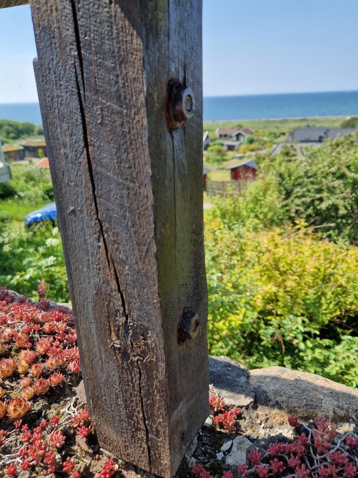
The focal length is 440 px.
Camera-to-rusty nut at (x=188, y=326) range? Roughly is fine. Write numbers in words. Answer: Forty-seven centimetres
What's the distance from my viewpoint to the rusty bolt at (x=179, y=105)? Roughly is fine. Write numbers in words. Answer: Forty-five centimetres
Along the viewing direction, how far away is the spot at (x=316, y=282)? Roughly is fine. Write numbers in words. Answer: Sixty-five centimetres
